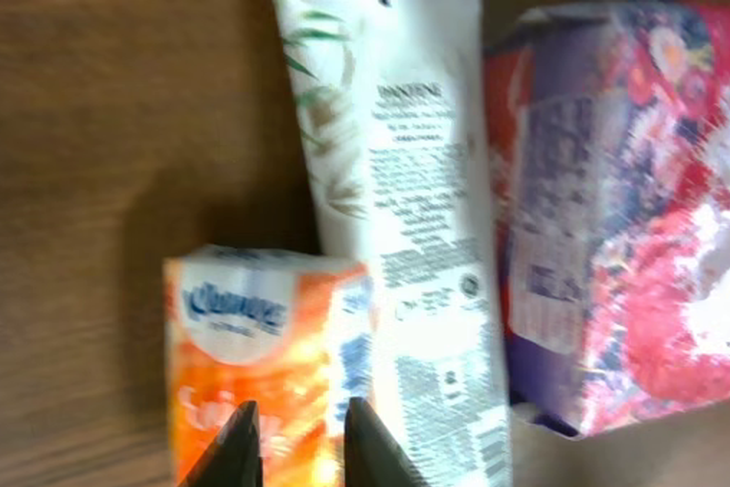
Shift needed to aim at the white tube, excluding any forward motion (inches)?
Right 0.9 in, up 2.6 in
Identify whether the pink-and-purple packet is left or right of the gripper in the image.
Right
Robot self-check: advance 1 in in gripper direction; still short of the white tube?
Yep
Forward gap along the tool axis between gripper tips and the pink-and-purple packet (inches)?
About 2.4 in
